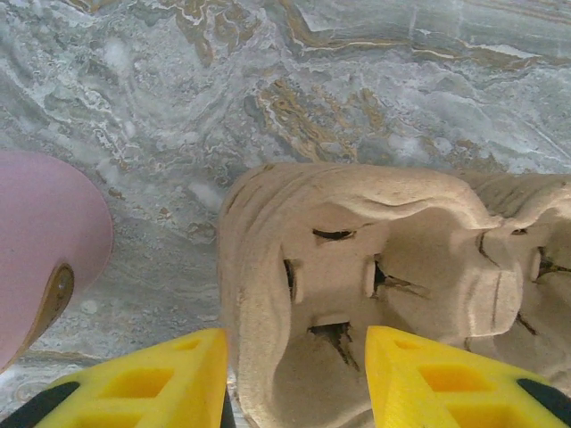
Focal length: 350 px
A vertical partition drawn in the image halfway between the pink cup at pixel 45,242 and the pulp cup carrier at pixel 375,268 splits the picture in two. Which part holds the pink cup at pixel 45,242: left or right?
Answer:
Left.
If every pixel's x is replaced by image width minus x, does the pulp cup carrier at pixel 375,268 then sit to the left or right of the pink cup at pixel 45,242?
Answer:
Left.
